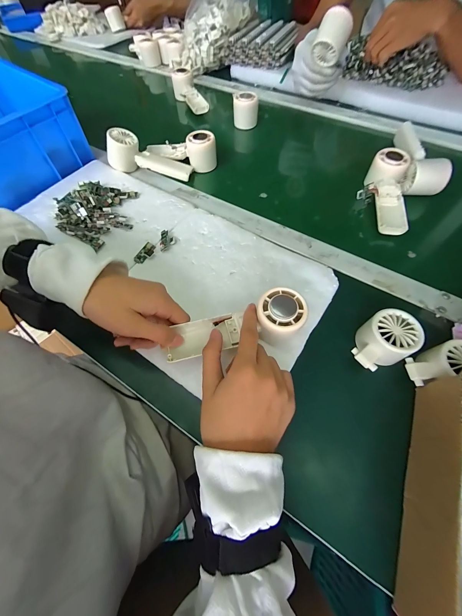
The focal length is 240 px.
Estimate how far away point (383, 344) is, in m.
0.264
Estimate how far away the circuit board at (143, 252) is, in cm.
37.6
